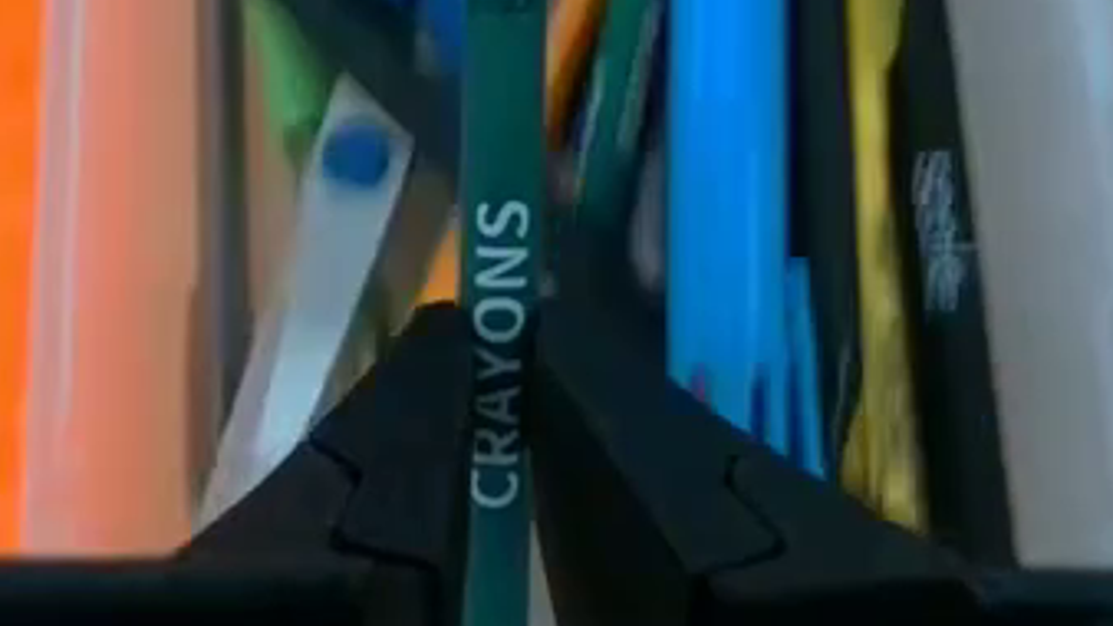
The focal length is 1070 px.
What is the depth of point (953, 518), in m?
0.14
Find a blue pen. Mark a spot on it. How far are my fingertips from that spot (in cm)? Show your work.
Where the fingertips would meet: at (508, 362), depth ≈ 11.0 cm
Blue pen: at (726, 93), depth ≈ 13.3 cm
Ahead = object depth - fingertip depth = 13.3 - 11.0 = 2.3 cm
Right of the fingertips ≈ 2.9 cm
Down from the fingertips ≈ -2.9 cm
Straight-line distance = √(ahead² + right² + down²) = √(2.3² + 2.9² + (-2.9)²) = 4.7 cm
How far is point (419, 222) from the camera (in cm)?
15.7
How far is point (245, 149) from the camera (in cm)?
17.4
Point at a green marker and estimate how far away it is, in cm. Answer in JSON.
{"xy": [508, 14], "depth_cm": 10.2}
